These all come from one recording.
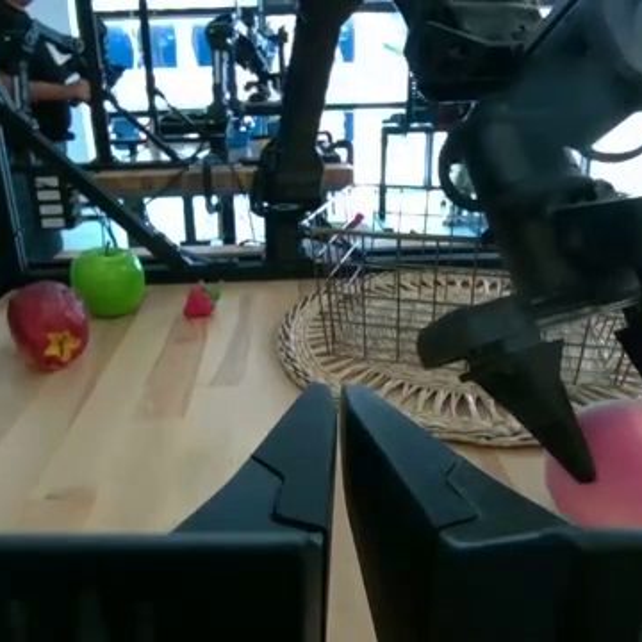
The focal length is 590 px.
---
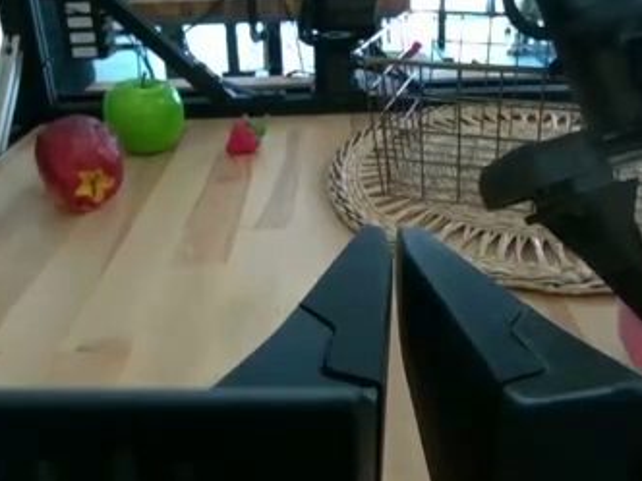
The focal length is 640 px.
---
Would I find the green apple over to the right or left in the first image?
left
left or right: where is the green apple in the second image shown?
left
